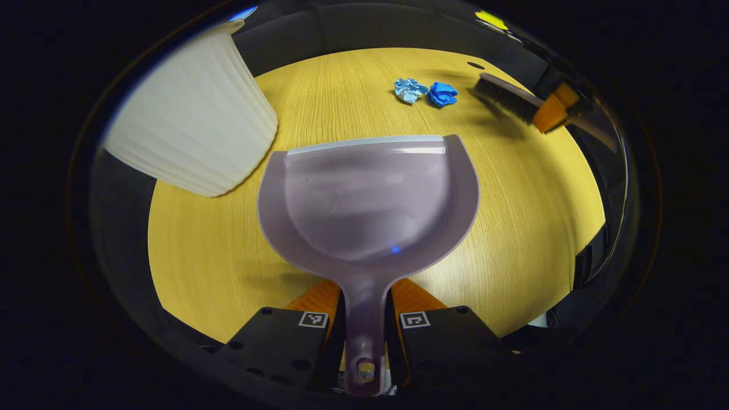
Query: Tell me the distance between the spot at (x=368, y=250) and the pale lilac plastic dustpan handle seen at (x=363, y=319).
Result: ~2.6in.
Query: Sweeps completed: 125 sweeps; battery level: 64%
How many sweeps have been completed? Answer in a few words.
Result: 125 sweeps
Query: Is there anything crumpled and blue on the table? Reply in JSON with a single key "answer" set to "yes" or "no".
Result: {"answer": "yes"}
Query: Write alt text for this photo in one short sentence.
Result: A gripper holds a pale lilac dustpan over a wooden table with two crumpled blue scraps, a brush and a white bin.
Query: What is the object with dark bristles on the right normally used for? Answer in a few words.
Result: Sweeping up dirt
